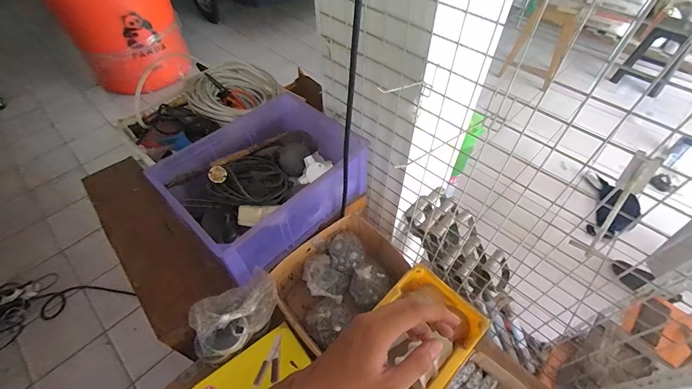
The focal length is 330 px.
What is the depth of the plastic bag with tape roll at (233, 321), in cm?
69.7
